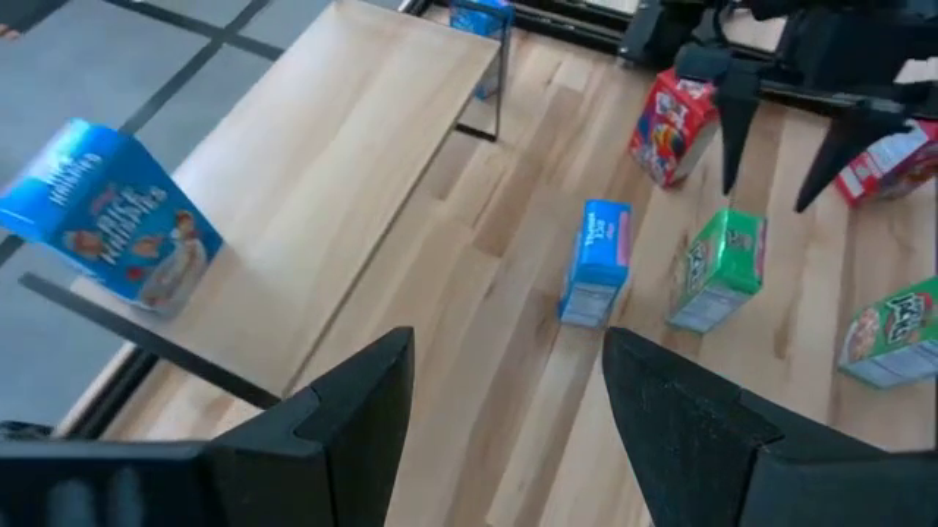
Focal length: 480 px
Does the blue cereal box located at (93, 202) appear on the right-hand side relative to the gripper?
Nope.
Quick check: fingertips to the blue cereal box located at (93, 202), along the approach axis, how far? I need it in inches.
6.4
